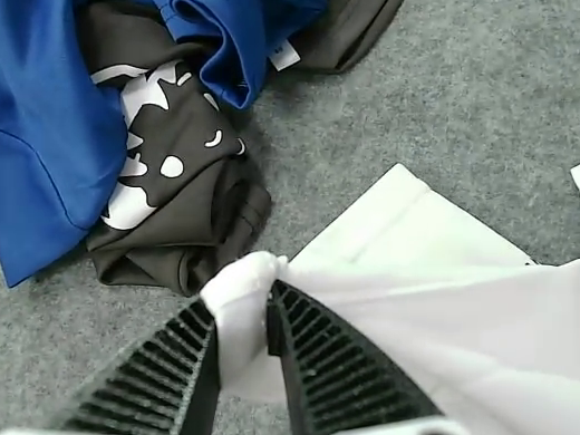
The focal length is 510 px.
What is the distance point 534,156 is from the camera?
0.790 ft

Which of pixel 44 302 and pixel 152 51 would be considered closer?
pixel 152 51

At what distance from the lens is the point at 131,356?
9.7cm

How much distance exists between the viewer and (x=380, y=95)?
0.26 meters

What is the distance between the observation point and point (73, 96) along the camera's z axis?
21.5cm

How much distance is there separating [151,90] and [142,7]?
43 millimetres

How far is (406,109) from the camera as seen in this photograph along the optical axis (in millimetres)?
254

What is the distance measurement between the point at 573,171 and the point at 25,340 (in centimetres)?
28.1

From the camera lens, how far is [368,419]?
0.08 m

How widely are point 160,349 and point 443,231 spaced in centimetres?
15.6

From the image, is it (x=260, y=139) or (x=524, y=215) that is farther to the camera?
(x=260, y=139)

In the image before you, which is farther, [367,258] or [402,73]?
[402,73]

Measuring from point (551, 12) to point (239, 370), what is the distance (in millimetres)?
235

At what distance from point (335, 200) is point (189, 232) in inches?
2.87

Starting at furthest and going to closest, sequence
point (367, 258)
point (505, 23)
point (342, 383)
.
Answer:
1. point (505, 23)
2. point (367, 258)
3. point (342, 383)

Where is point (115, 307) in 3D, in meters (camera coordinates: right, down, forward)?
(-0.089, 0.046, 0.258)

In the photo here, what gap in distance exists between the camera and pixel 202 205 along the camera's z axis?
0.23m

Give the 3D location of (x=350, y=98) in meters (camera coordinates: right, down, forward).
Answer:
(0.031, -0.061, 0.260)

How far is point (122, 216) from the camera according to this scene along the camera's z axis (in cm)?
23.4

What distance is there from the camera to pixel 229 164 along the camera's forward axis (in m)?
0.23

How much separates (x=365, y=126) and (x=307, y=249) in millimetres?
69

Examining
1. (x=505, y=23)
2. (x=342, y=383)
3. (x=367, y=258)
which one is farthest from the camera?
(x=505, y=23)

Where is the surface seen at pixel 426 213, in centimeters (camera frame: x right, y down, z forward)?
(6.1, -0.2, 22.9)
